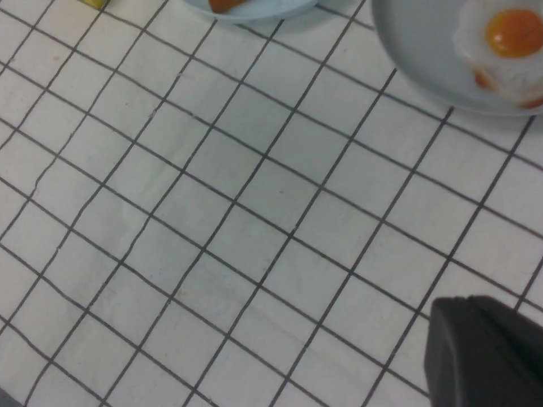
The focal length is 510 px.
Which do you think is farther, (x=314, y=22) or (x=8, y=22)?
(x=8, y=22)

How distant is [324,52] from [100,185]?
0.20 metres

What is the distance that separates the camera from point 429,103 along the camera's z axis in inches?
14.33

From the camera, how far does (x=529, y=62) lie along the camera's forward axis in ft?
1.15

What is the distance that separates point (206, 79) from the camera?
40.1cm

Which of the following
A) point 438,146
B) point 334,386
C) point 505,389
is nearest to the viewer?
point 505,389

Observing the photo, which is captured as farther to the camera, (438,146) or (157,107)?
(157,107)

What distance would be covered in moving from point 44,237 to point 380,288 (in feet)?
0.83

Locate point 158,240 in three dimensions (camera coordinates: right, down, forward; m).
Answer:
(-0.083, 0.027, 0.372)

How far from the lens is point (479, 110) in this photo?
0.34 metres

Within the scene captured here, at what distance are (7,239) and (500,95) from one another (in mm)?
373

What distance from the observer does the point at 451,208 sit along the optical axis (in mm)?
343

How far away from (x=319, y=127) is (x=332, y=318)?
136 millimetres

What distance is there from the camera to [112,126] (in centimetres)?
40.4

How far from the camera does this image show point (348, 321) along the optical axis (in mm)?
335

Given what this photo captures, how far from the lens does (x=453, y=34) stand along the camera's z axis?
369mm

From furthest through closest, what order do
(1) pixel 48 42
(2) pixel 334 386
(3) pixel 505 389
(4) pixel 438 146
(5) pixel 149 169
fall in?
(1) pixel 48 42, (5) pixel 149 169, (4) pixel 438 146, (2) pixel 334 386, (3) pixel 505 389

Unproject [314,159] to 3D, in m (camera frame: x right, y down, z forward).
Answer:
(0.031, -0.032, 0.369)

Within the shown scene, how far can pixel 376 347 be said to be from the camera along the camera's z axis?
328 millimetres

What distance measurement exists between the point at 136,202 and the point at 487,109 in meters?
0.25

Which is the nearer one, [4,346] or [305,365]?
[305,365]

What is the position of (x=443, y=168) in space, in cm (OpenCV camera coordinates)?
(11.6, -2.4, 35.1)

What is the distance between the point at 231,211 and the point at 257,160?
0.04m
